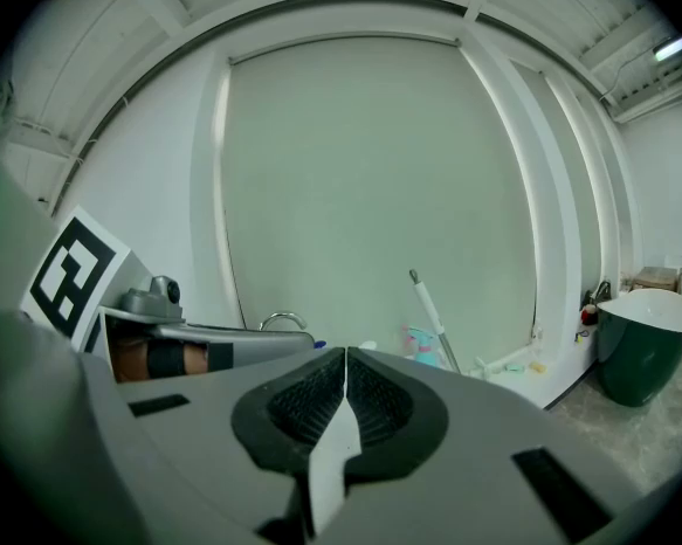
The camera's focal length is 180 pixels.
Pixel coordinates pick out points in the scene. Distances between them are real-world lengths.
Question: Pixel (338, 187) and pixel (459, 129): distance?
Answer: Approximately 66.0 cm.

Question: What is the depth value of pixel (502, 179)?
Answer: Approximately 59.4 cm.

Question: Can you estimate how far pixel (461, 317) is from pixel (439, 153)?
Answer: Approximately 72.7 cm.

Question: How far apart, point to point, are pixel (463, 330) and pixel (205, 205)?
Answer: Approximately 122.9 cm.

